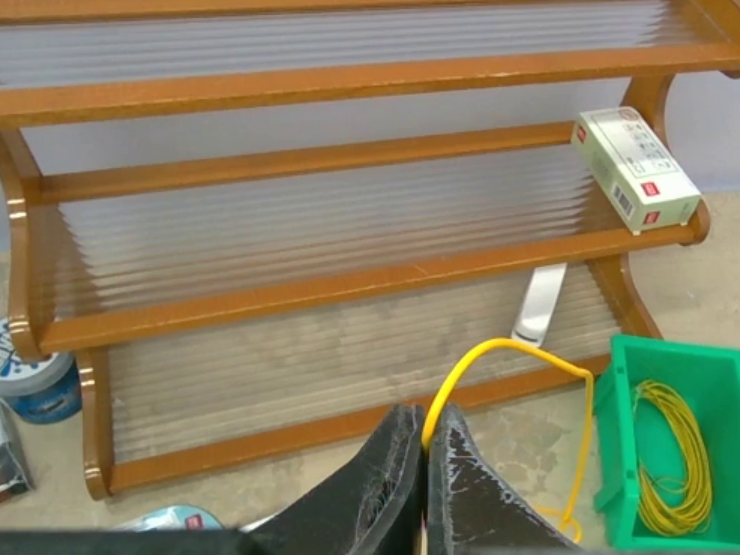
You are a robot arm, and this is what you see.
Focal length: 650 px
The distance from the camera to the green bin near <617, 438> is 48 cm.
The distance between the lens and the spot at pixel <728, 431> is 51 cm.
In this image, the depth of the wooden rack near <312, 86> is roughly 36 cm.
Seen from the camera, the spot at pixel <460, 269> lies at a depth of 46 cm.
